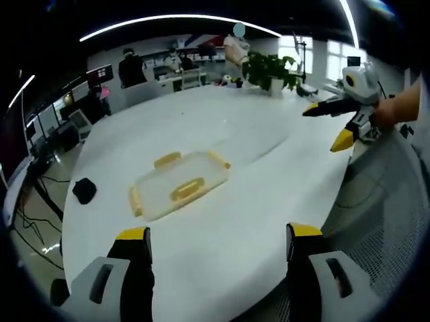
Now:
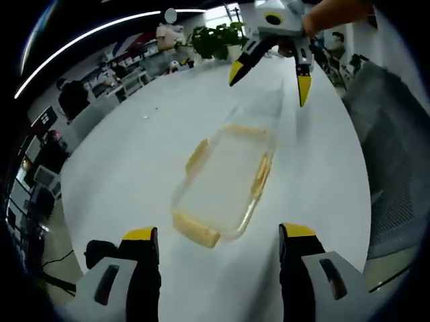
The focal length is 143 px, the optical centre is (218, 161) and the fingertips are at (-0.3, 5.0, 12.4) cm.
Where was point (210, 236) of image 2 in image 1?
[136, 208]
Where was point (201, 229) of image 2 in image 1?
[135, 201]
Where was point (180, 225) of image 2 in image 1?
[130, 194]
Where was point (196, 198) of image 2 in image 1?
[150, 185]
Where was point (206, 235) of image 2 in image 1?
[135, 206]
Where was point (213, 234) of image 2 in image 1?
[137, 207]
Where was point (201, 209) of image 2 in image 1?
[147, 193]
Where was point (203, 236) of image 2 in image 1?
[133, 206]
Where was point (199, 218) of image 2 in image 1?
[141, 198]
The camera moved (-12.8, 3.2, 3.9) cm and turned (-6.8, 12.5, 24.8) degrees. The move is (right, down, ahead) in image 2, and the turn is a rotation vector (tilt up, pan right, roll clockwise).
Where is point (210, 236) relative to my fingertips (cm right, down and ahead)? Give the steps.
Match in image 1: (136, 208)
Lens distortion: too large to triangulate
Depth ≈ 14.1 cm
Right of the camera ≈ -0.9 cm
Down from the camera ≈ 8.2 cm
From the fingertips = (right, down, depth) - fingertips = (-0.9, 8.2, 14.1) - (-0.3, 5.0, 12.4) = (-0.6, 3.2, 1.7) cm
Between the fingers? no
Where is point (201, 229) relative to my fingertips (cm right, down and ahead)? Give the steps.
Match in image 1: (135, 201)
Lens distortion: too large to triangulate
Depth ≈ 14.8 cm
Right of the camera ≈ -2.0 cm
Down from the camera ≈ 7.7 cm
From the fingertips = (right, down, depth) - fingertips = (-2.0, 7.7, 14.8) - (-0.3, 5.0, 12.4) = (-1.7, 2.7, 2.4) cm
Between the fingers? no
